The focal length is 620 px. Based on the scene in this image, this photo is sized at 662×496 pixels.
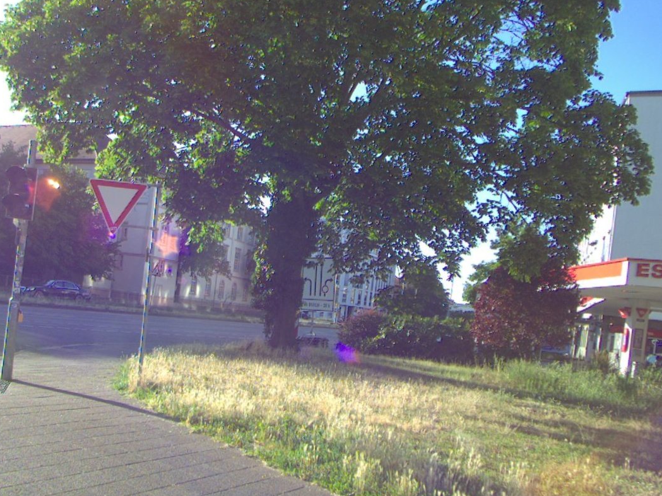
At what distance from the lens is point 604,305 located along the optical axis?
37282 millimetres

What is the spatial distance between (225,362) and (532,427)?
6590 millimetres

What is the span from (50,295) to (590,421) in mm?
26996

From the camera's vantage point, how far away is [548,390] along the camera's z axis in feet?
48.6

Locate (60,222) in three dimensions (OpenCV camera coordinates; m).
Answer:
(-20.29, -1.97, 44.84)

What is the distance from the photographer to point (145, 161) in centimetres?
1033

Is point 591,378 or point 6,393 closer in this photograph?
point 6,393

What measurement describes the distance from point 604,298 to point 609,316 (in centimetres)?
1615

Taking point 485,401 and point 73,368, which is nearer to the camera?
point 73,368

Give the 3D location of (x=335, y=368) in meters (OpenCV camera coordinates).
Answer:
(0.08, 2.63, 14.12)

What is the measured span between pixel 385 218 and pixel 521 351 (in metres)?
8.62

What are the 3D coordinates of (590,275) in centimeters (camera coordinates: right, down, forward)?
(1016, 113, 2692)

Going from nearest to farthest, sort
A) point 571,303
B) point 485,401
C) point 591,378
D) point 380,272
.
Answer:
point 485,401 → point 380,272 → point 591,378 → point 571,303

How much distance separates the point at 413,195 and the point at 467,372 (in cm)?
816

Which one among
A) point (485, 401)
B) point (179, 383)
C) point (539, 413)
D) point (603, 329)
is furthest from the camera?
point (603, 329)

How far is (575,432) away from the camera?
912 centimetres

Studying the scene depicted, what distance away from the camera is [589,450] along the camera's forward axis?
7.61 m

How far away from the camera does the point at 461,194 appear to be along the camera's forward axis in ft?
39.3

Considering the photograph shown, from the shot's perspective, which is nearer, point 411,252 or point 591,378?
point 411,252

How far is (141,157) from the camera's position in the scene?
10.3m

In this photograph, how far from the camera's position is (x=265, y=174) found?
32.6 feet

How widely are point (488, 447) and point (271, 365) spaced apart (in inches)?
258

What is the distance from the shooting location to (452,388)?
13.2 m
